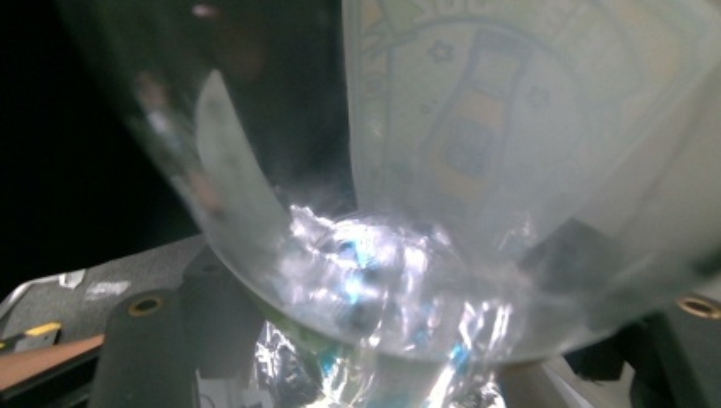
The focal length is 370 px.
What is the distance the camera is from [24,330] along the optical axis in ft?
4.25

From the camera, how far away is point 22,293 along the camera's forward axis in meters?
1.43

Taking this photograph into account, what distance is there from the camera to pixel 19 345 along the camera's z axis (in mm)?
1239

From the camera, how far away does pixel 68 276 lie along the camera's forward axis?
1495 mm

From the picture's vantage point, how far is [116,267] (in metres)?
1.52

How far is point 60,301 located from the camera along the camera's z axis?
1388 millimetres

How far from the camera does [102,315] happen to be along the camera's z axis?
132.9 cm

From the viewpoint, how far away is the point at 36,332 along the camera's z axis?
50.09 inches

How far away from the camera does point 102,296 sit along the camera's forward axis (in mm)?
1402

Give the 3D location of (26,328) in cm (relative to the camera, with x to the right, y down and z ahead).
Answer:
(-117.8, 44.4, 129.8)
